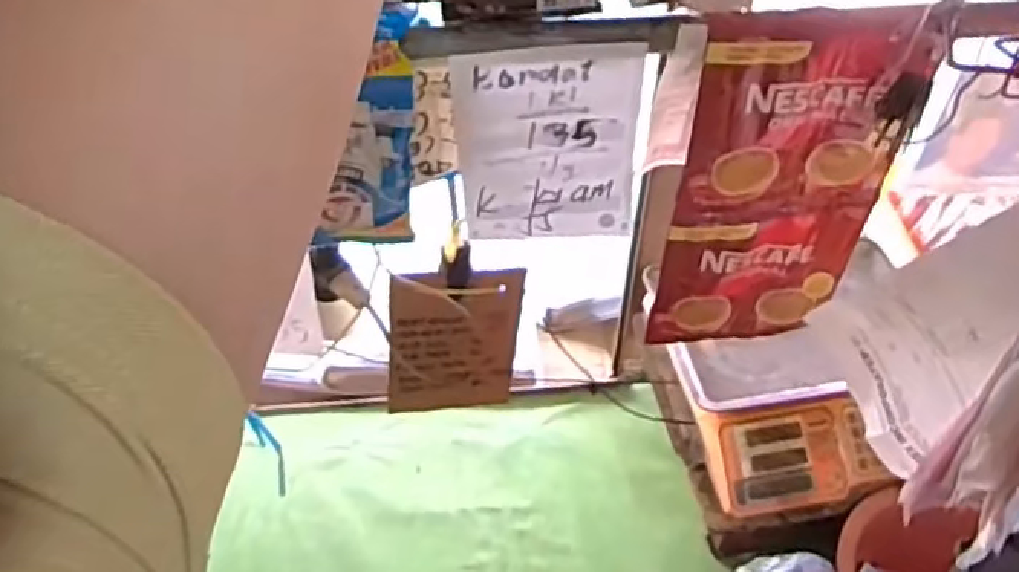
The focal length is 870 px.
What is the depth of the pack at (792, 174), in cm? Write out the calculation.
Edge pixels: (824, 10), (761, 337)
Real size: about 21.5 cm
Apparent size = sqrt((824 - 761)^2 + (337 - 10)^2) = 333 px
Depth = focal length * real size / apparent size = 870 * 21.5 / 333 = 56.2 cm
